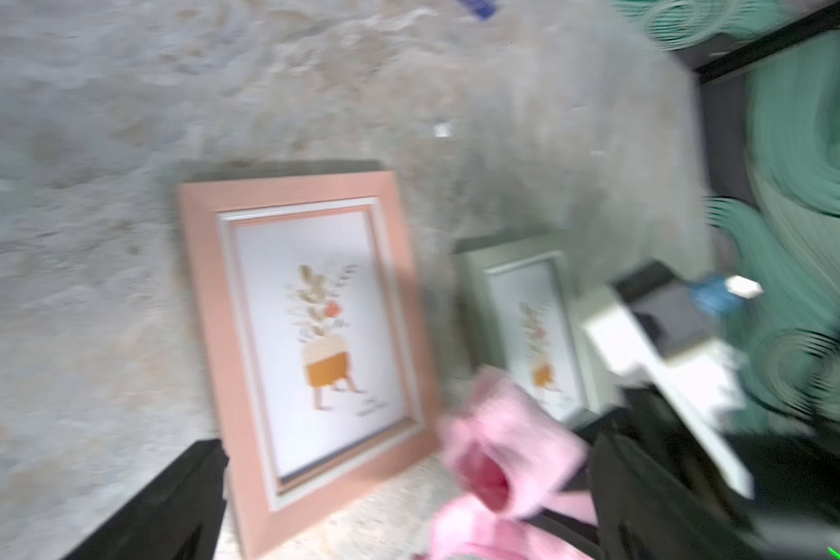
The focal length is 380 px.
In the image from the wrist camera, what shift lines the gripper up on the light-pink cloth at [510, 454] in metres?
right: 0.051 and down: 0.088
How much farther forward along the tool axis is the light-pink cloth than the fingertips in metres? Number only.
0.061
